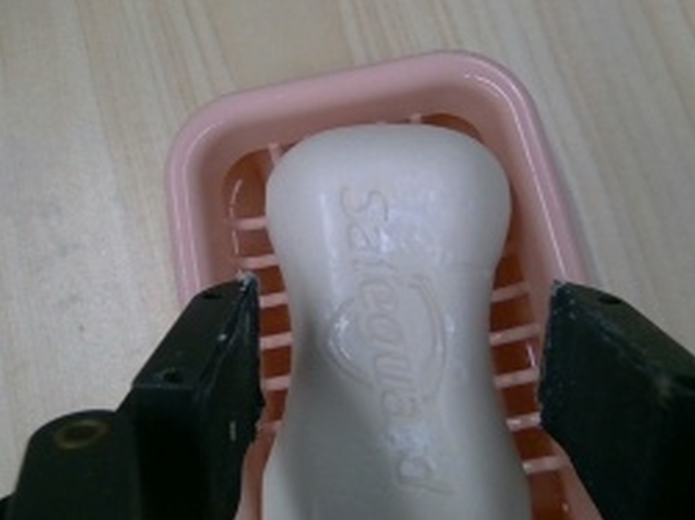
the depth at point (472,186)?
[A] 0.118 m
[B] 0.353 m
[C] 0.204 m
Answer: [A]
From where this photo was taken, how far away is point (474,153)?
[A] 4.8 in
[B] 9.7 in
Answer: [A]
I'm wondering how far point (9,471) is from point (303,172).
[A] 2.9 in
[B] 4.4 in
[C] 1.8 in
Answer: [B]
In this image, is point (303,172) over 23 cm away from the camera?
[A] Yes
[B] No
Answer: [B]
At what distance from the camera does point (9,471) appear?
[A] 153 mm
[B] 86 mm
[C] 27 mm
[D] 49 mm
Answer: [A]
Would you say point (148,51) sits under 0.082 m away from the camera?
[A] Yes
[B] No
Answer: [B]
